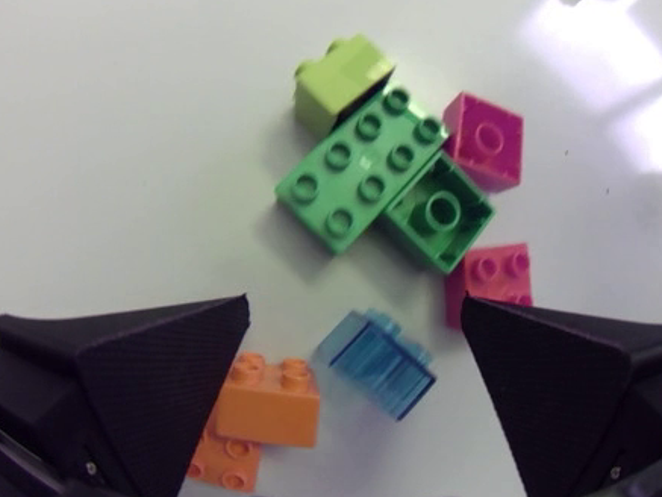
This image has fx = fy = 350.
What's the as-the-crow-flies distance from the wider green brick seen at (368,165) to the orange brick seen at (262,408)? Roughly 8.9 cm
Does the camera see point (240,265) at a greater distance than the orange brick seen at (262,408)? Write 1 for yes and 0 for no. 1
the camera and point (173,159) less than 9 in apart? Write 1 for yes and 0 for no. 1
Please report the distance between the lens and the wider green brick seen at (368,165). Roughly 11.7 cm
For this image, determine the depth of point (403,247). Roughly 13.1 cm
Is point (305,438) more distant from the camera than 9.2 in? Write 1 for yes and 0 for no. 0
